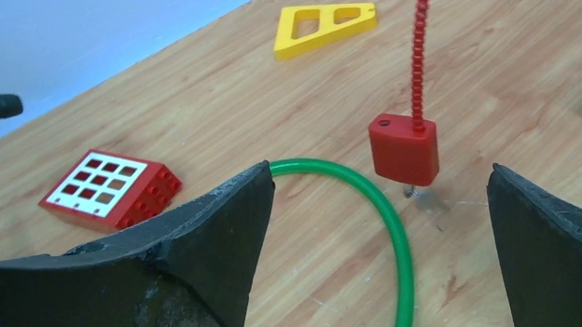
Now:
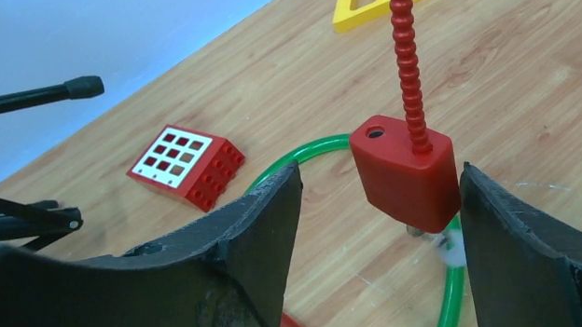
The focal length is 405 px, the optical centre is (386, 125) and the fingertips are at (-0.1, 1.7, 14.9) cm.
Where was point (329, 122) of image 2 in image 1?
[273, 148]
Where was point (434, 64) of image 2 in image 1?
[375, 93]
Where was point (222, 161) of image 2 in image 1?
[158, 187]
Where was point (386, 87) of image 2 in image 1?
[330, 114]
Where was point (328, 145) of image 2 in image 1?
[275, 170]
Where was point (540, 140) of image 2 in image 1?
[475, 163]
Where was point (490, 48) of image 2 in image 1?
[426, 80]
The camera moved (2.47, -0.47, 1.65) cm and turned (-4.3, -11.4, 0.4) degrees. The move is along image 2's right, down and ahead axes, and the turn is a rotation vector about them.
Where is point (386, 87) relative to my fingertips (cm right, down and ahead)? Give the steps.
In image 1: (330, 114)
Lens distortion: small
With the camera's turn undone = (330, 114) rotated by (4.3, 11.4, -0.4) degrees = (411, 84)
Shift in x = 411 − 386 = 25 px
Pixels from centre = 411 − 386 = 25 px
Depth = (focal length × move right − pixels from centre × move ahead) ÷ shift = (405 × 2.47 − 25 × 1.65) ÷ 25 = (1000.35 − 41.25) ÷ 25 = 959.1 ÷ 25 = 38.4 cm
Right of the camera = (x − centre x) × depth ÷ focal length = (386 − 386) × 38.4 ÷ 405 = 0.0 cm
Down from the camera = (y − centre y) × depth ÷ focal length = (87 − 125) × 38.4 ÷ 405 = -3.6 cm
Offset = (right, down, depth) − fingertips = (0.0, -3.6, 38.4) − (-0.1, 1.7, 14.9) = (0.1, -5.3, 23.5) cm
Between the fingers? no
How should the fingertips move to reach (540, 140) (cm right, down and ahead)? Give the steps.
In image 1: (475, 163)
Lens distortion: small
With the camera's turn undone = (475, 163) rotated by (4.3, 11.4, -0.4) degrees = (564, 133)
Shift in x = 564 − 540 = 24 px
Pixels from centre = 564 − 386 = 178 px
Depth = (focal length × move right − pixels from centre × move ahead) ÷ shift = (405 × 2.47 − 178 × 1.65) ÷ 24 = (1000.35 − 293.7) ÷ 24 = 706.65 ÷ 24 = 29.4 cm
Right of the camera = (x − centre x) × depth ÷ focal length = (540 − 386) × 29.4 ÷ 405 = 11.2 cm
Down from the camera = (y − centre y) × depth ÷ focal length = (140 − 125) × 29.4 ÷ 405 = 1.1 cm
Offset = (right, down, depth) − fingertips = (11.2, 1.1, 29.4) − (-0.1, 1.7, 14.9) = (11.3, -0.6, 14.5) cm
Between the fingers? no
